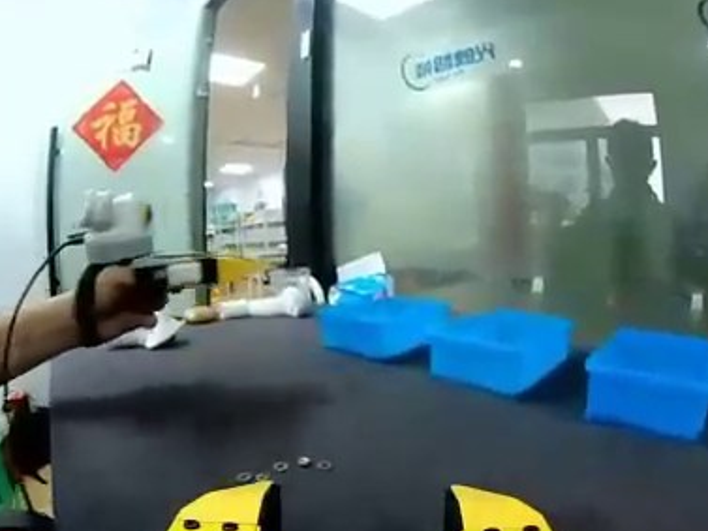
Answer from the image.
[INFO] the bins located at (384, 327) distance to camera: 47.0 centimeters
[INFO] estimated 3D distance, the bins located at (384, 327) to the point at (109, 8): 211.9 centimeters
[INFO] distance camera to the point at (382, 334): 47.1 centimeters
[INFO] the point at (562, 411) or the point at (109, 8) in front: the point at (562, 411)
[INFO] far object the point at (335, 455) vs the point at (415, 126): the point at (415, 126)
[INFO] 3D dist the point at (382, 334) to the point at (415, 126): 53.7 centimeters
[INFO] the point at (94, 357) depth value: 48.3 centimeters
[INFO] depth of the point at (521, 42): 61.6 centimeters
